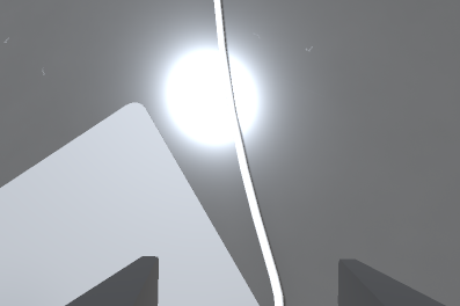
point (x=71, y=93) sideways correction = 12.9 centimetres left
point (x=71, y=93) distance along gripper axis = 17.6 centimetres
